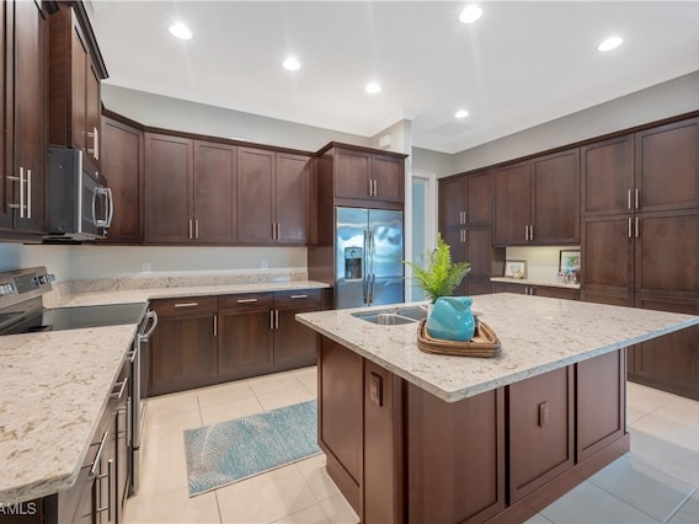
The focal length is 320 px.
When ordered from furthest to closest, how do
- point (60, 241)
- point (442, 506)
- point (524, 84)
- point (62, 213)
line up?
point (524, 84), point (60, 241), point (62, 213), point (442, 506)

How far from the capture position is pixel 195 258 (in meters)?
3.69

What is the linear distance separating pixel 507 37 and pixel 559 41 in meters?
0.48

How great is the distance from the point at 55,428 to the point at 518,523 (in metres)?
1.92

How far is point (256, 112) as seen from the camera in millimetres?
4001

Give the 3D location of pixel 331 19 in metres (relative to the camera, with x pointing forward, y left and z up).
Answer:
(2.55, 0.15, 1.92)

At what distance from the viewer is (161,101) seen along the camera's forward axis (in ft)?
11.6

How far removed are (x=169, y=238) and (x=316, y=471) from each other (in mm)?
2626

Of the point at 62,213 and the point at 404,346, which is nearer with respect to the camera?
the point at 404,346

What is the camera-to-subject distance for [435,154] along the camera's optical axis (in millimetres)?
5511

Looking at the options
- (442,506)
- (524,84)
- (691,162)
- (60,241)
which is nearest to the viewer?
(442,506)

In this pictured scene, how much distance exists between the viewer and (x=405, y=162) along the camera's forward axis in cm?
430

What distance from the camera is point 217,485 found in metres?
1.88

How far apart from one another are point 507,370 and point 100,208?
8.60ft

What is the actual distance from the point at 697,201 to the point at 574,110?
6.02ft

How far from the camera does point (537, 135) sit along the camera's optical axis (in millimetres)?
4479

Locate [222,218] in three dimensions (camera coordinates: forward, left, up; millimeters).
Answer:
(3578, 1420, 485)

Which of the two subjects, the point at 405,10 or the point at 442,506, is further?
the point at 405,10

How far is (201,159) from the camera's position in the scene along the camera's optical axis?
3466 mm

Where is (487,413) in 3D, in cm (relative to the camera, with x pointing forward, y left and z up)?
(147, -62, -69)

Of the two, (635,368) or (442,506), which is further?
(635,368)

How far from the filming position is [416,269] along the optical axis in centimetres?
186

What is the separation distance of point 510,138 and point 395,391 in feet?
15.7
